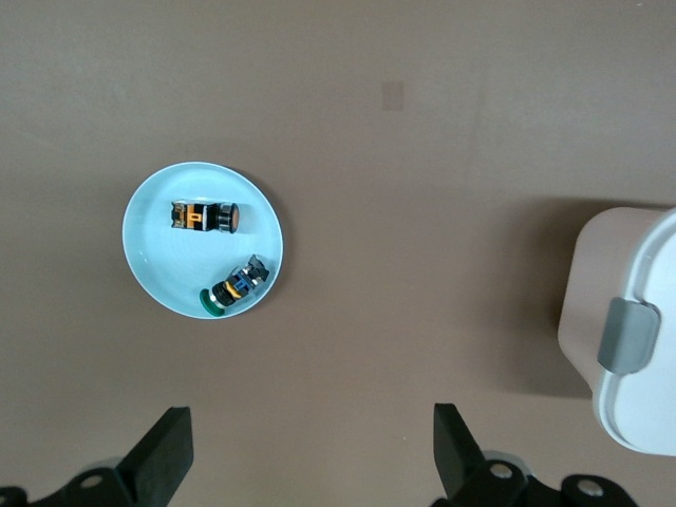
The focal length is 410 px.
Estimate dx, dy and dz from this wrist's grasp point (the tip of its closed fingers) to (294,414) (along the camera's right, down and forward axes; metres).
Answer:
(-0.053, 0.147, 0.382)

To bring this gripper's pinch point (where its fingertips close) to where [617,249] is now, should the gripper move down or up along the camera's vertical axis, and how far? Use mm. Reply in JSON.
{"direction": "up", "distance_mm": 70}

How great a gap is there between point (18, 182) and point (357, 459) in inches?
21.64

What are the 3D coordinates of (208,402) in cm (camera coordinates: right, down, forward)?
(-17.7, 19.3, 54.4)

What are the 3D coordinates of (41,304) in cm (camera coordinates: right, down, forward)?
(-37.8, 5.9, 51.2)

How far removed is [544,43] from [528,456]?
517 mm

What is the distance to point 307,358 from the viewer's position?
524mm

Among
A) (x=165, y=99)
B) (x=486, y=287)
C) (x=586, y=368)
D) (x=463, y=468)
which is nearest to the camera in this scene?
(x=463, y=468)

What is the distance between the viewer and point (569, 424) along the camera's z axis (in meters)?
0.54

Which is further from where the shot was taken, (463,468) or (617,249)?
(617,249)

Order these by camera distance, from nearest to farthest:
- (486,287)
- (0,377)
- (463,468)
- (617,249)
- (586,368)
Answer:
(463,468) < (617,249) < (586,368) < (486,287) < (0,377)

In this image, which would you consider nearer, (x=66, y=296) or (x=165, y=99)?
(x=165, y=99)

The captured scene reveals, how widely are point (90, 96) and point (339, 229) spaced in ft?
1.02

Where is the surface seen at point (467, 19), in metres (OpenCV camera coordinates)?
(0.131, -0.248, 0.421)

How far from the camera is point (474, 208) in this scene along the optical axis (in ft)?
1.55

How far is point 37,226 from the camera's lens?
1.594ft

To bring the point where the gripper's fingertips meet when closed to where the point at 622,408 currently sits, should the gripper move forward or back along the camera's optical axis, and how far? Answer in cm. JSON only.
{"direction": "forward", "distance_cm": 19.7}

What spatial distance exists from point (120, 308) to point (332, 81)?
37.6cm

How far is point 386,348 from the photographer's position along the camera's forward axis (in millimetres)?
519

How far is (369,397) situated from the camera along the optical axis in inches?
21.15

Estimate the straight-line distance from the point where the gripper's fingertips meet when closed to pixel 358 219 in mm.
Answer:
333

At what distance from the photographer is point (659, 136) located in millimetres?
448

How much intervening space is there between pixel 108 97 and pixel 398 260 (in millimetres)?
374

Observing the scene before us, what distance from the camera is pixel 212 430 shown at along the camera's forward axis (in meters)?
0.56

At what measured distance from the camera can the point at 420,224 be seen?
47.8 cm

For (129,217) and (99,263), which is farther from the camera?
(99,263)

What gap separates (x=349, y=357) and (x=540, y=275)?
255 millimetres
